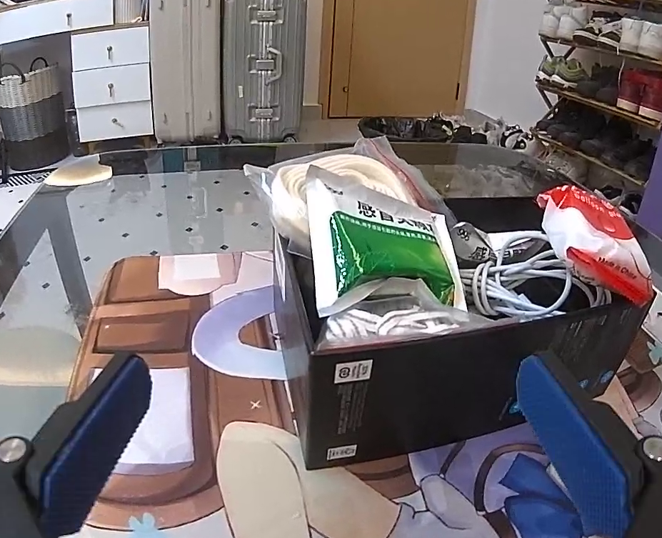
**Could you work out the distance between the surface at column 430, row 116 and the surface at column 297, row 189, in cm?**
256.7 cm

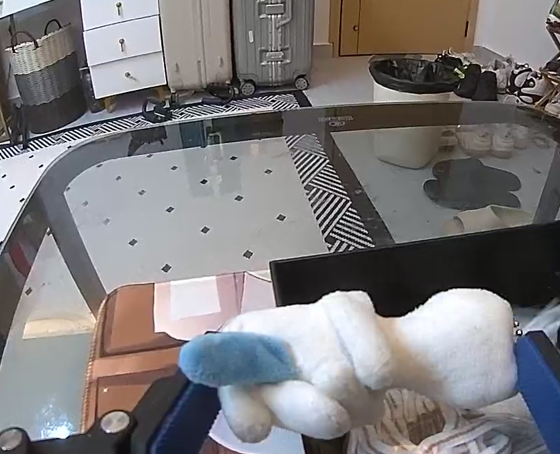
**Could you work out the distance between the surface at column 97, row 42 and the surface at column 283, row 395, in cm?**
184.0 cm

